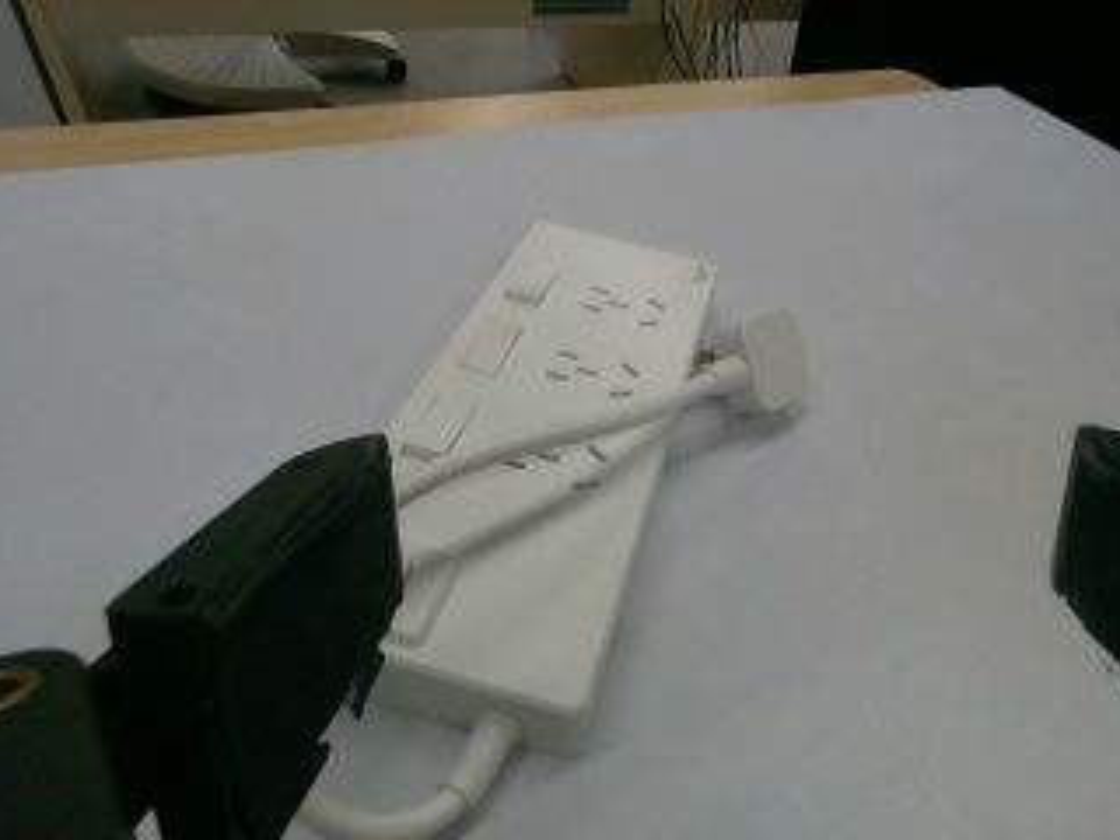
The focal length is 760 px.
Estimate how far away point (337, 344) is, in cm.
29.8
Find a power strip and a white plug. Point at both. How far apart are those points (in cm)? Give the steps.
Power strip: at (579, 337), depth ~ 28.4 cm
White plug: at (764, 341), depth ~ 28.4 cm
Difference across the image ~ 6.9 cm
Depth difference = 28.4 - 28.4 = 0.0 cm
Distance = sqrt(difference across the image**2 + depth difference**2) = sqrt(6.9**2 + 0.0**2) = 6.9 cm
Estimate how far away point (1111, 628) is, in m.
0.083
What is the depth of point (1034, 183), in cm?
52.0
